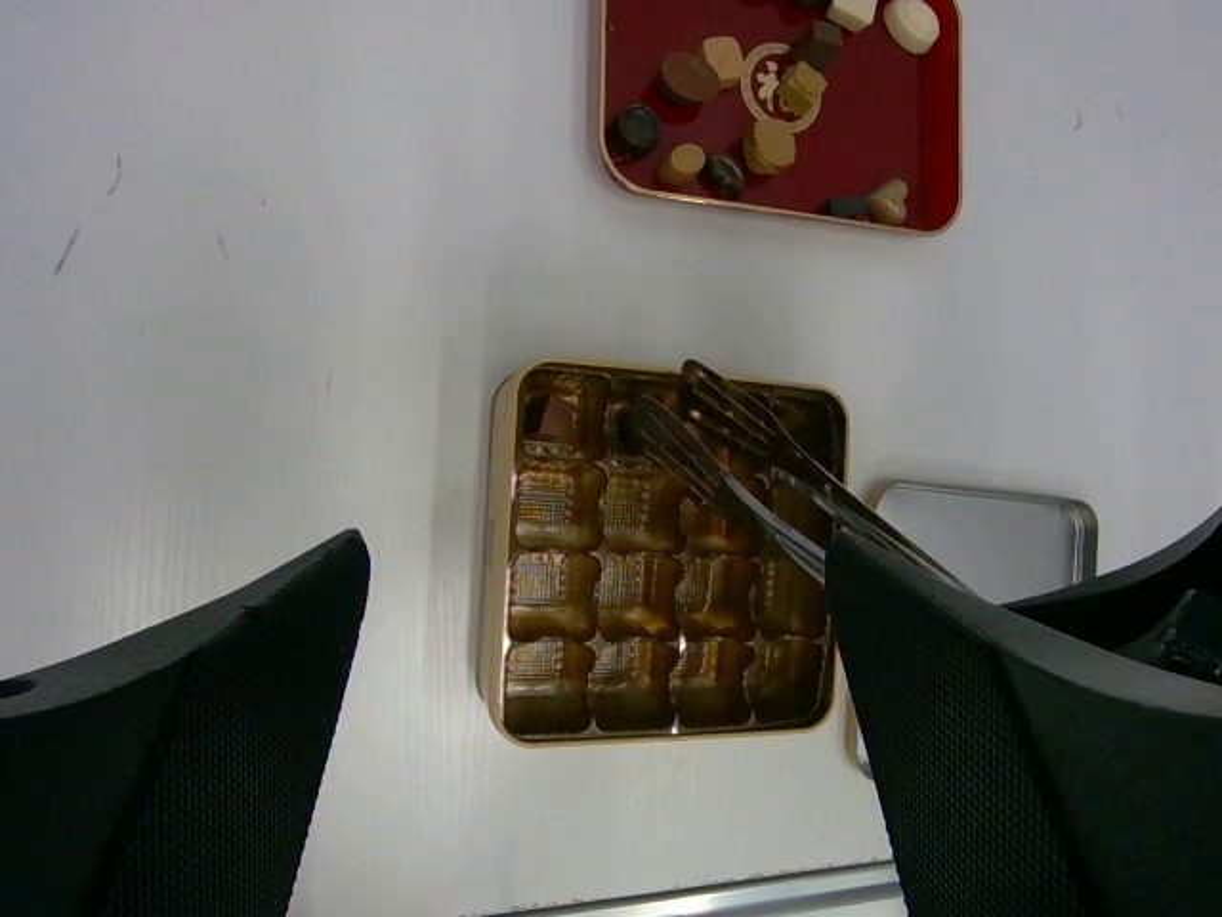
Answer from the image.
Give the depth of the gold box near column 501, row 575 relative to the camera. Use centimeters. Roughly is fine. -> 35 centimeters
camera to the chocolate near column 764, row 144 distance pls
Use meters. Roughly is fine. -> 0.42 meters
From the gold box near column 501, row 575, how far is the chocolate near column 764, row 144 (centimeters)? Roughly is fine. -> 28 centimeters
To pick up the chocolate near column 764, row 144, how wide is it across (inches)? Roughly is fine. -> 1 inch
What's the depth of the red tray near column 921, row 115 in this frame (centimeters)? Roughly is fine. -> 48 centimeters
